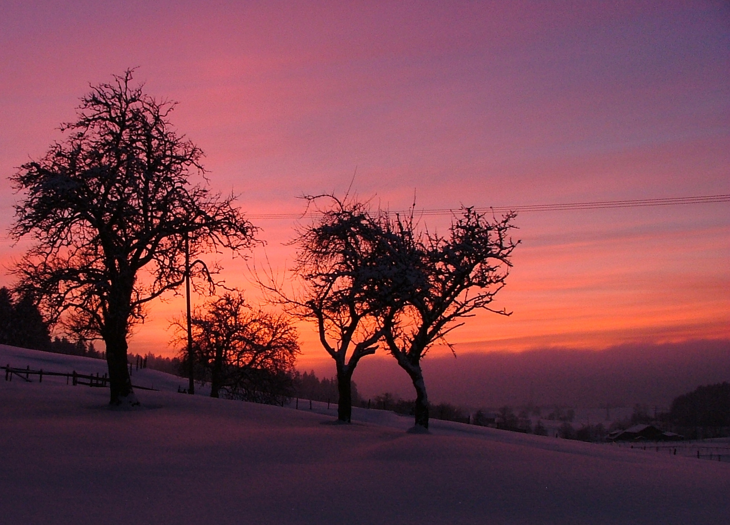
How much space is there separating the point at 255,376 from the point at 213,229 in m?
25.7

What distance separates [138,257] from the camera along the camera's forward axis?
80.6ft

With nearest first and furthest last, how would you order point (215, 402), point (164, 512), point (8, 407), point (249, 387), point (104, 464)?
point (164, 512) < point (104, 464) < point (8, 407) < point (215, 402) < point (249, 387)

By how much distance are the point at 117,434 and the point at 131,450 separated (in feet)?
7.69

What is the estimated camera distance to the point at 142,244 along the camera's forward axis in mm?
24172

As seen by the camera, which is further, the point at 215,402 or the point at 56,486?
the point at 215,402

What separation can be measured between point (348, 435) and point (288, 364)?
31552mm

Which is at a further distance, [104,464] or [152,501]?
[104,464]

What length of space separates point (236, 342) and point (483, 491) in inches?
1519

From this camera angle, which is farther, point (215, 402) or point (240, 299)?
point (240, 299)

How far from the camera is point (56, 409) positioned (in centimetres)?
2272

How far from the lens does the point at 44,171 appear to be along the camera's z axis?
75.9 ft

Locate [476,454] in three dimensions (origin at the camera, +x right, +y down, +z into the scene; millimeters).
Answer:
(2909, 5025, 17000)

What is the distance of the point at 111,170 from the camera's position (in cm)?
2375

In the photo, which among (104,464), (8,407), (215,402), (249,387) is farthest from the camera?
(249,387)

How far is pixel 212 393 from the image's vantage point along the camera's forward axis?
47.4m

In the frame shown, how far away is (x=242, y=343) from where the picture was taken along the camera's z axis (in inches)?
1970

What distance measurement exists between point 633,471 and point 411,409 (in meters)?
55.8

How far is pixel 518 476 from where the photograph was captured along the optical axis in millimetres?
14516

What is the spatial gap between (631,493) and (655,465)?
6.30 meters

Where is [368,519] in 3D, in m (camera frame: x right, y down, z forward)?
(0.06, 4.42, 11.18)

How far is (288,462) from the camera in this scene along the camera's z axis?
16.0m

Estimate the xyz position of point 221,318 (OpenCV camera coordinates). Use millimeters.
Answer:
(-11017, 4313, 49969)
